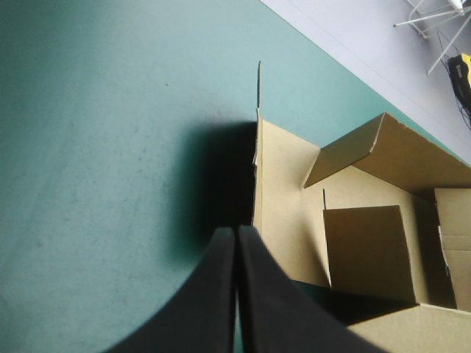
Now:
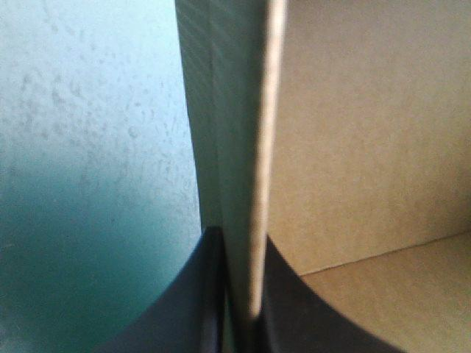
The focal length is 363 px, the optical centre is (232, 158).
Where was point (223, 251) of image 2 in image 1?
on the gripper
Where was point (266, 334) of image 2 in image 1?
on the gripper
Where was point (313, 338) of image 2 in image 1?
on the gripper
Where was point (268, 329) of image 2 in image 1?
on the gripper
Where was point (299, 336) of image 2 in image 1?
on the gripper
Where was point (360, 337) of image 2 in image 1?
on the gripper
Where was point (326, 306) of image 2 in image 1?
on the gripper
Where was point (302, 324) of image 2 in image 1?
on the gripper
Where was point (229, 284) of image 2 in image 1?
on the gripper
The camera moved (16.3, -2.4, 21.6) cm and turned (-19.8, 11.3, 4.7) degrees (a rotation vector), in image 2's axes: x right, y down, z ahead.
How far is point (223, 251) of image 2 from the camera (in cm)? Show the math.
Match in image 1: it moves with the camera, so can't triangulate
Depth by eye: about 10.0 cm
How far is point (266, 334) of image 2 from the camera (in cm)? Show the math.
Match in image 1: it moves with the camera, so can't triangulate
Depth by eye: about 6.3 cm
